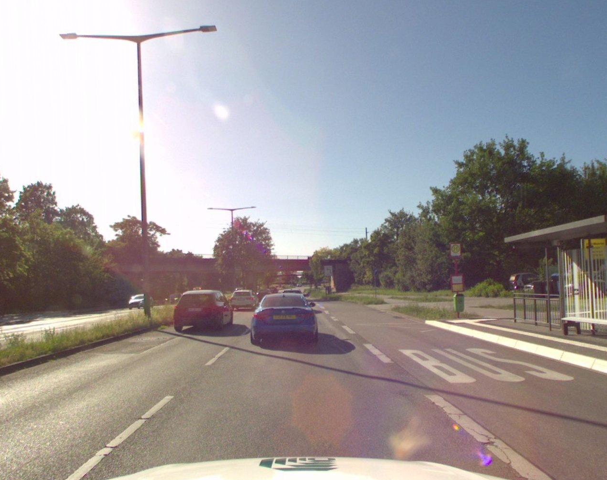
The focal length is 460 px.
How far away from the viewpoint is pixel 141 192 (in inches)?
748

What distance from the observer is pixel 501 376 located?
7.78 m

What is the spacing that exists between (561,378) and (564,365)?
57.6 inches

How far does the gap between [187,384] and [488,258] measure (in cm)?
3463

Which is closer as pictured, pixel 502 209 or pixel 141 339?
pixel 141 339

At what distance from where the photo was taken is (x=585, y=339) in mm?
10897

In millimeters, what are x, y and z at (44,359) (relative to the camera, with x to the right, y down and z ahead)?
(-5804, 2648, 10077)

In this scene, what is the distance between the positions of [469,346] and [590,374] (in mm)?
3844

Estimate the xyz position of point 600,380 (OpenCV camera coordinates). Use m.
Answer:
(4.73, 2.23, 7.37)

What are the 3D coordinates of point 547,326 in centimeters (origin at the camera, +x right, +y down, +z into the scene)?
(731, 261, 1398)

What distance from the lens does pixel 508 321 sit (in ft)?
53.7

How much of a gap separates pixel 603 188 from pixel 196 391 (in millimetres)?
40040

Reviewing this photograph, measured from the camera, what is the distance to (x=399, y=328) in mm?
17386

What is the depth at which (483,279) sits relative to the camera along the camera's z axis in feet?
140

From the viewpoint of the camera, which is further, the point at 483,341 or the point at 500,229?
the point at 500,229

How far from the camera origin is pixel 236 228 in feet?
205

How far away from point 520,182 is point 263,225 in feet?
108

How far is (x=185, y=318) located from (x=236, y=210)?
46014mm

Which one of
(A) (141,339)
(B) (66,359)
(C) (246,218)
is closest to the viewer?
(B) (66,359)

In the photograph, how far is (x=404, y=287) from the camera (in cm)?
5038

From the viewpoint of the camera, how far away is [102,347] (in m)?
12.8

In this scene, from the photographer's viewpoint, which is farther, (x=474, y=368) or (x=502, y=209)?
(x=502, y=209)

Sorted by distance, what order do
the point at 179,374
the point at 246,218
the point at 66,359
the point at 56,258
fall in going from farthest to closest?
the point at 246,218 → the point at 56,258 → the point at 66,359 → the point at 179,374
